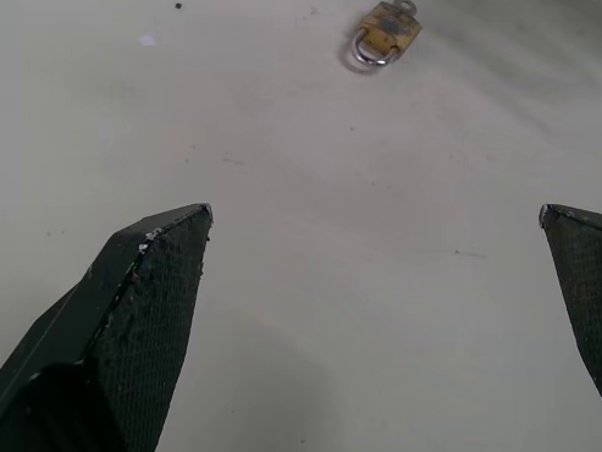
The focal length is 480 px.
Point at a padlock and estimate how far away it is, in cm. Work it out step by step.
Location: (384, 32)
Opposite edges: (367, 13), (404, 51)
Apparent size = √((404 − 367)² + (51 − 13)²) = 53 px
Real size ≈ 2.4 cm
Depth = focal length × real size / apparent size = 480 × 2.4 / 53 = 21.7 cm
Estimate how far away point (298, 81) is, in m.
0.184
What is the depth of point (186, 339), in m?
0.085
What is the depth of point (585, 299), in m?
0.085
